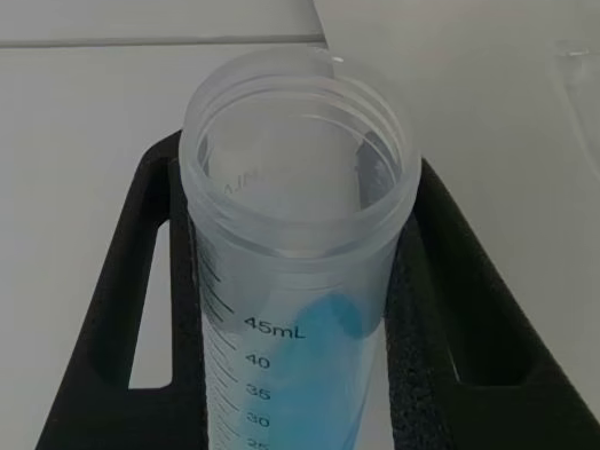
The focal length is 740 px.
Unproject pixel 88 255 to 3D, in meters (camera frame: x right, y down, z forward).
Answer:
(-0.105, 0.015, 0.357)

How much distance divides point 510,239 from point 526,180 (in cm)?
3.1

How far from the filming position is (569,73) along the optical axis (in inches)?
11.60

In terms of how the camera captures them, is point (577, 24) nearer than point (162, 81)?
Yes

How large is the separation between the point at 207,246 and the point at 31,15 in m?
0.338

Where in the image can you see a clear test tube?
(291, 284)

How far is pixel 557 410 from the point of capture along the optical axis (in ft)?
0.257

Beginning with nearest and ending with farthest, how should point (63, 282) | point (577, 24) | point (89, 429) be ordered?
point (89, 429)
point (577, 24)
point (63, 282)

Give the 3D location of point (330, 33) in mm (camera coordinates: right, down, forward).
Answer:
(18, -118, 453)

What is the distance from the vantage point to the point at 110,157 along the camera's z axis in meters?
0.378

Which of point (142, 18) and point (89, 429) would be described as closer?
point (89, 429)

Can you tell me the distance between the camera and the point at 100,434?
7.4 cm

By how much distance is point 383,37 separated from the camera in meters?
0.406

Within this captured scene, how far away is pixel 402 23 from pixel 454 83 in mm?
46

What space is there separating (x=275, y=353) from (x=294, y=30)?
14.18 inches

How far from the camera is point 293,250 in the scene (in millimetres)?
98

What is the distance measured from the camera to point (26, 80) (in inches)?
14.84

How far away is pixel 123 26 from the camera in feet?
1.336
